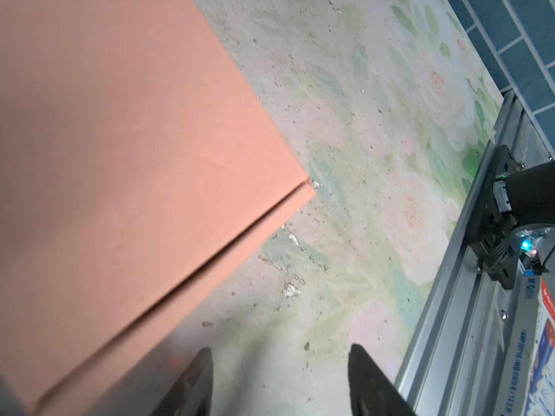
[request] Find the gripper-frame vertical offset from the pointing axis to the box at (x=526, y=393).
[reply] It's 12.2 cm down in the gripper's frame.
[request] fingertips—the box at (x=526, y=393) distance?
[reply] My estimate: 24.0 cm.
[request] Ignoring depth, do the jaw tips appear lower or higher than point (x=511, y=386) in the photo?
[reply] The jaw tips are higher in the photo.
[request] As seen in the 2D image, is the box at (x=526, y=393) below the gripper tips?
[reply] Yes.
